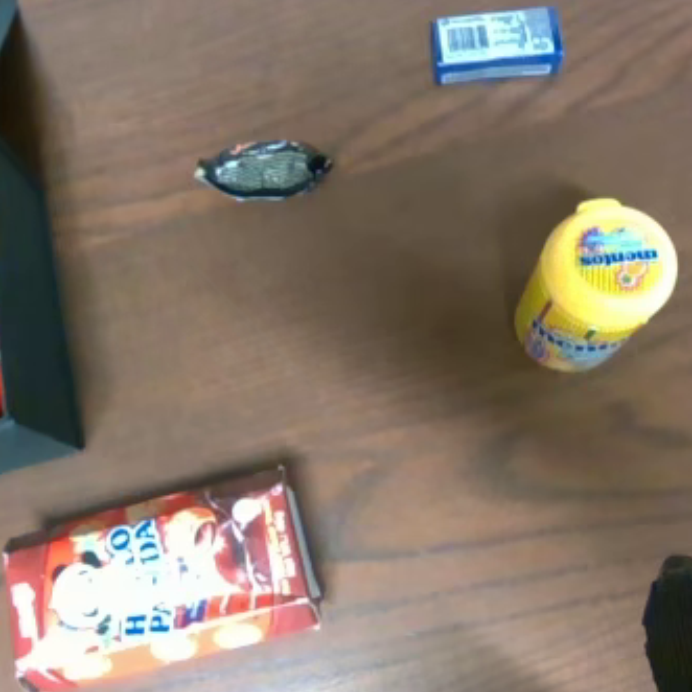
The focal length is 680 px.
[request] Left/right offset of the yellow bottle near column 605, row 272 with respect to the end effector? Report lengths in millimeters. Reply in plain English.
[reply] Centering the tool tip on the yellow bottle near column 605, row 272 calls for a sideways translation of 124 millimeters right.
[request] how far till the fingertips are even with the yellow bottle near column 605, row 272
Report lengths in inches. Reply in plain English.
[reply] The forward offset of the yellow bottle near column 605, row 272 from the gripper's fingertips along the gripper's pointing direction is 8.2 inches.
